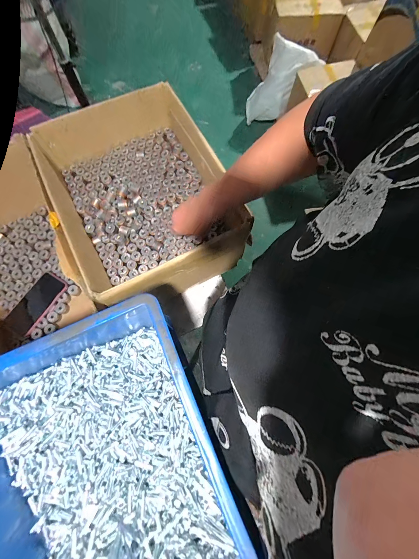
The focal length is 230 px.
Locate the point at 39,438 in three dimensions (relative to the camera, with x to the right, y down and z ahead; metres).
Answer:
(-0.242, 0.227, 0.333)

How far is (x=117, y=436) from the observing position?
35.4 centimetres

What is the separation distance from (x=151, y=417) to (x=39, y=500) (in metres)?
0.172

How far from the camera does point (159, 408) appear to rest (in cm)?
37.6

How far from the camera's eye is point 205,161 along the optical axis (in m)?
0.525

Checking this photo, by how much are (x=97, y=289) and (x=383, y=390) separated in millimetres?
426

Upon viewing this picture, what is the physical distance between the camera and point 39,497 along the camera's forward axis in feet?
1.054

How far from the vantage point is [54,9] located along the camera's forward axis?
1477 millimetres

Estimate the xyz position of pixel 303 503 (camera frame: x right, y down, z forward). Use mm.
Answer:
(53, 126, 131)

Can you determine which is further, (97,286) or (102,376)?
(97,286)

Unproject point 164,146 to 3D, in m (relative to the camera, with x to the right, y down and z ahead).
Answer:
(-0.120, -0.354, 0.623)

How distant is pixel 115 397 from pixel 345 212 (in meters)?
0.380

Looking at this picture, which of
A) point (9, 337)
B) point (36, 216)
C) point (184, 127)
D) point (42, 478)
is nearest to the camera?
point (42, 478)

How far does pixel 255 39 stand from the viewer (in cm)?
165.4

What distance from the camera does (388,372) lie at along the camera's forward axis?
118 mm

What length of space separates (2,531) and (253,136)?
6.788 feet

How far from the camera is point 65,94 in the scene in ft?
4.925

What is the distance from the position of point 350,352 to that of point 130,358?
1.124 ft

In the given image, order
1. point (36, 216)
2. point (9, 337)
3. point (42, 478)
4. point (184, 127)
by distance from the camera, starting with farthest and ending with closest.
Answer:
point (36, 216), point (9, 337), point (184, 127), point (42, 478)

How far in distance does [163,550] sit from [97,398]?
0.704ft

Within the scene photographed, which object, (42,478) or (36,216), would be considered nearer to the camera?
(42,478)

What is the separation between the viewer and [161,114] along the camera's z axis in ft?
1.970

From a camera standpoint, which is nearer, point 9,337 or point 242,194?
point 242,194
